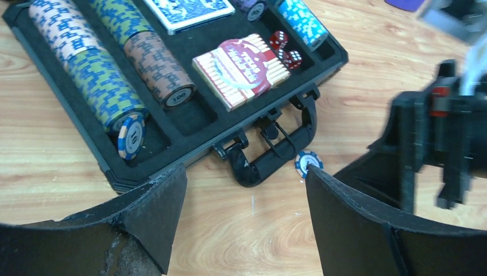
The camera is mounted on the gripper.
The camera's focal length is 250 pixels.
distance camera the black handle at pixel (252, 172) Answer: 261mm
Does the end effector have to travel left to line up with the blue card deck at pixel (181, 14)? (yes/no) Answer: Yes
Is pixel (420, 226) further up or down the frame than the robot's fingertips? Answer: Down
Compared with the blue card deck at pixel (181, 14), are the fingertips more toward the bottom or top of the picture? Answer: Bottom
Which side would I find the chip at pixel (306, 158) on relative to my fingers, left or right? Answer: Right
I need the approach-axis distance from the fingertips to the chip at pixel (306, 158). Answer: 100mm
